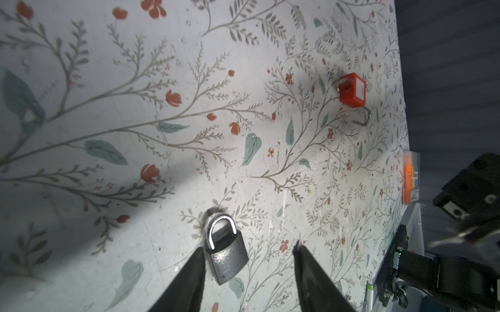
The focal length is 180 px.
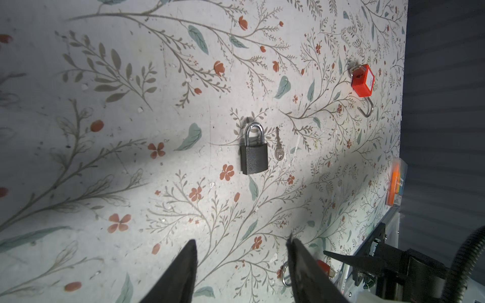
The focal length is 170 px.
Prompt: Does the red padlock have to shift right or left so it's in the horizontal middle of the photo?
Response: left

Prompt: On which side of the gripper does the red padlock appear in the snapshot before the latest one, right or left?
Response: right

